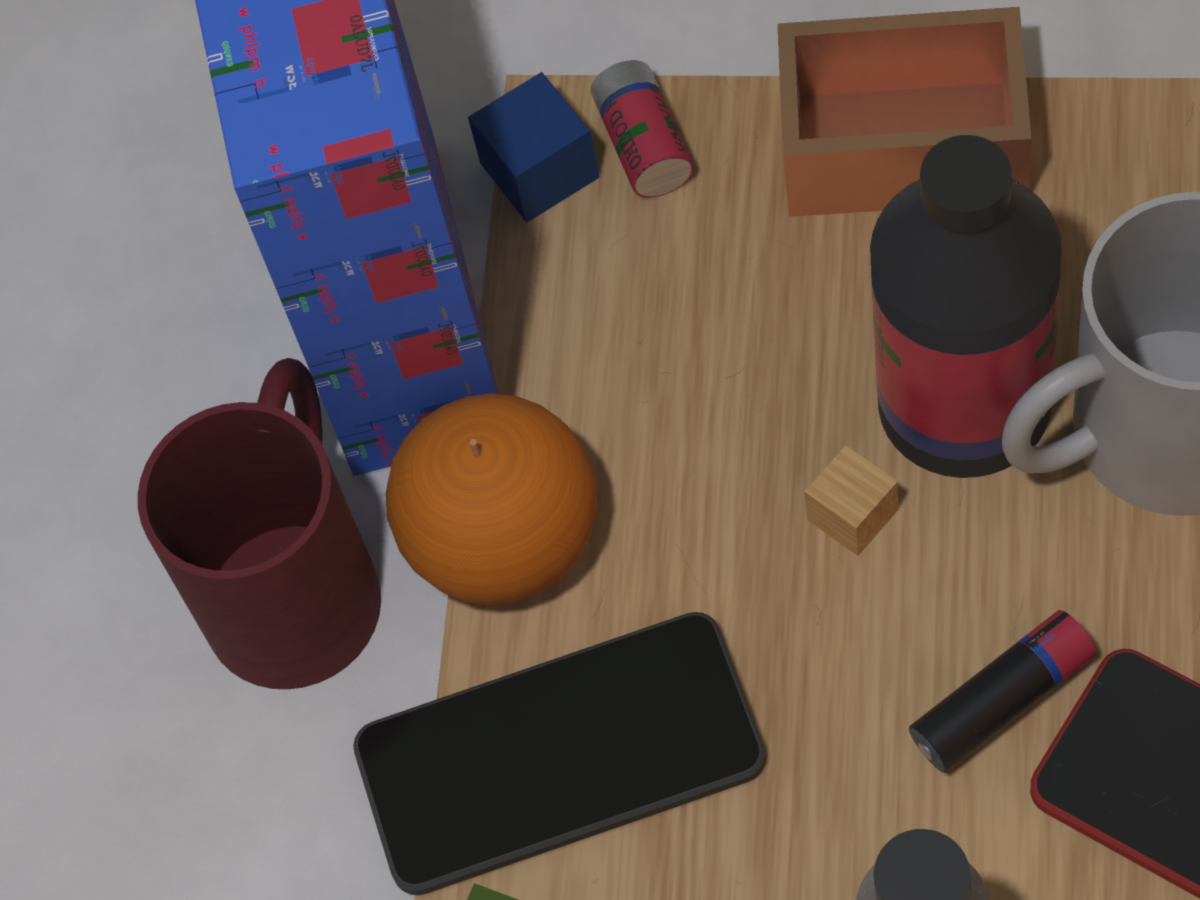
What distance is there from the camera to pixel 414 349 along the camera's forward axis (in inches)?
41.18

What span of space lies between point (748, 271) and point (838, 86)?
0.09 m

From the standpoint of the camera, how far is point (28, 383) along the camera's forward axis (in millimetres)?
1154

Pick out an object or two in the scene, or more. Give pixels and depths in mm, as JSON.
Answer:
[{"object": "battery", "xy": [1002, 691], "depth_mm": 1028}, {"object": "box", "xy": [348, 210], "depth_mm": 959}]

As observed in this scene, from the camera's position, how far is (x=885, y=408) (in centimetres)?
108.1

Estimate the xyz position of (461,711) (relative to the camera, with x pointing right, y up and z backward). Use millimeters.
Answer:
(-50, -95, -1060)

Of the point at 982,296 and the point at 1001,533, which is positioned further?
the point at 1001,533

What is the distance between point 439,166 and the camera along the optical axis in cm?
113.2

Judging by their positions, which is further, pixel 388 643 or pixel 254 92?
pixel 388 643

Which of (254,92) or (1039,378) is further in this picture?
(1039,378)

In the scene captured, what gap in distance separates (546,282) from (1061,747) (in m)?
0.28

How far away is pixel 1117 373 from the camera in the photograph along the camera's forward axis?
1.00 m

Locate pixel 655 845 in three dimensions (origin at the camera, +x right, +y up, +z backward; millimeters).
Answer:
(20, -141, -1038)

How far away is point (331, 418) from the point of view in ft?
3.53

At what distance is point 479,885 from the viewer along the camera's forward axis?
0.99m

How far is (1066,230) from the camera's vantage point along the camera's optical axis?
1.13 metres

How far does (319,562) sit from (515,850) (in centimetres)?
12.5

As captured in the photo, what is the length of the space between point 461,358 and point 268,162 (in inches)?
5.84
